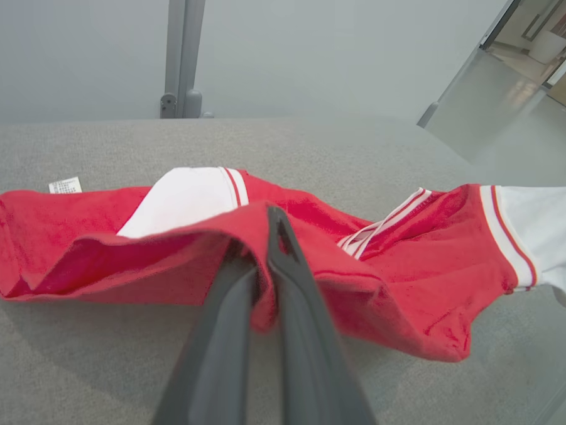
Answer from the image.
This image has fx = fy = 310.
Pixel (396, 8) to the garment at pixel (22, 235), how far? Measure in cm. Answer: 94 centimeters
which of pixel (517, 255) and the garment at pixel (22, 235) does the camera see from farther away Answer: pixel (517, 255)
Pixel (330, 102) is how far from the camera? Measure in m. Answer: 0.94 meters
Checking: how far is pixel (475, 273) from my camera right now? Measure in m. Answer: 0.24 meters
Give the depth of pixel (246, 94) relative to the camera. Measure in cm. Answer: 79 centimeters
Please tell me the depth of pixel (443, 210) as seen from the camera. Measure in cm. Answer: 28 centimeters
